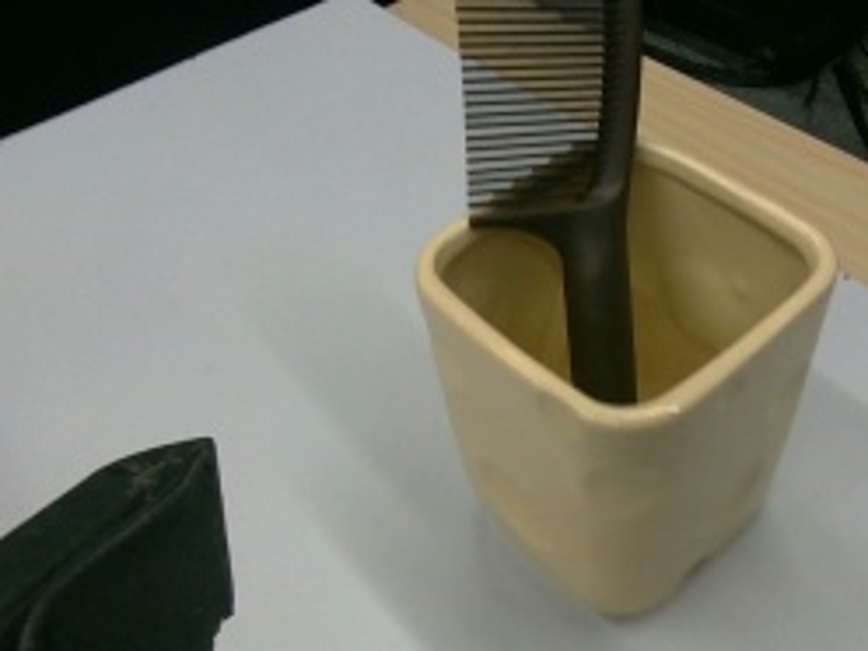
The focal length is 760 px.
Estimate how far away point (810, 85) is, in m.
1.564
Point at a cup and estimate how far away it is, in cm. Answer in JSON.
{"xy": [621, 488], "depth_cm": 17.3}
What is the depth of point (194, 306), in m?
0.346
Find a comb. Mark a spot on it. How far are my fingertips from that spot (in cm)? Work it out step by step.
Where the fingertips would meet: pixel (590, 463), depth ≈ 11.2 cm
Comb: pixel (551, 54), depth ≈ 17.9 cm
Ahead = object depth - fingertip depth = 17.9 - 11.2 = 6.7 cm
Right of the fingertips ≈ -0.4 cm
Down from the fingertips ≈ -9.3 cm
Straight-line distance = √(ahead² + right² + down²) = √(6.7² + (-0.4)² + (-9.3)²) = 11.5 cm
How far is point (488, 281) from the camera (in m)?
0.209
